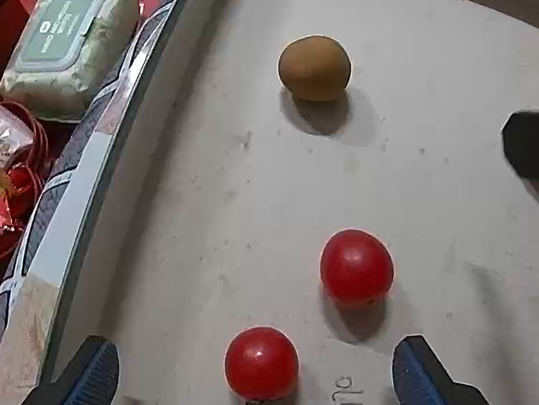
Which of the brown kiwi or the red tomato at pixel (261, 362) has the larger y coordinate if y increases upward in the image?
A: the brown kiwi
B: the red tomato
A
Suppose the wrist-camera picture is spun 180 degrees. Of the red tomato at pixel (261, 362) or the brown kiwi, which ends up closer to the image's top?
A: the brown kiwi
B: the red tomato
B
